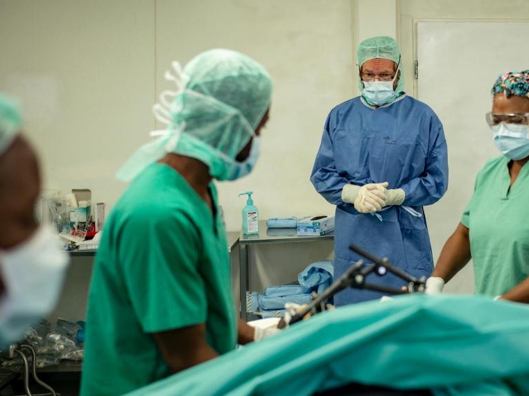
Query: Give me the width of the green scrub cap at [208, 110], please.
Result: 0.8 ft.
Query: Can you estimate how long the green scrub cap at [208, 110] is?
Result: 1.3 ft.
